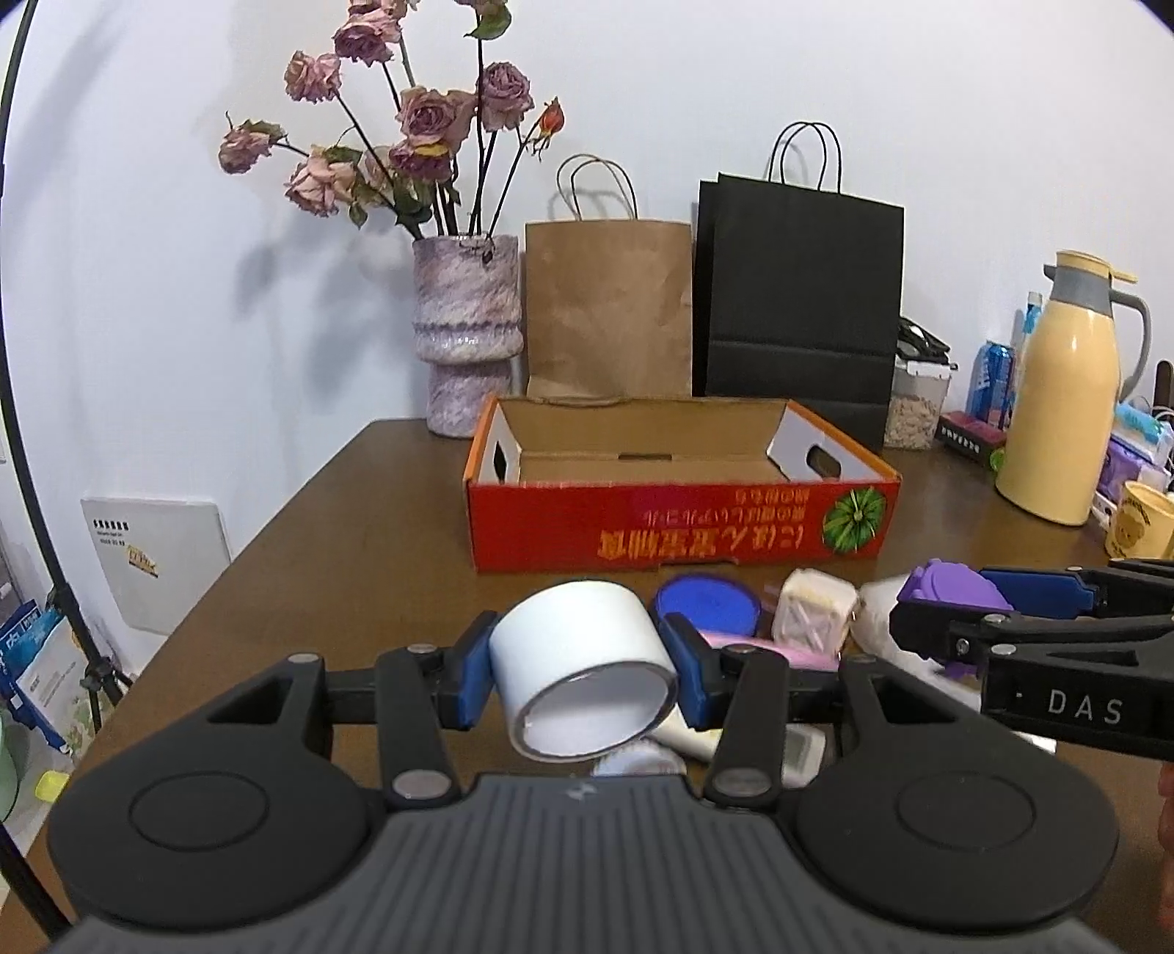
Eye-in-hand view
Width-wise, the white tape roll at (601, 657) comes in at 0.039 meters.
From the lens, the red cardboard box is about 0.369 meters away.
For the white tape roll at (601, 657) versus the vase at (467, 326), the deeper object is the vase.
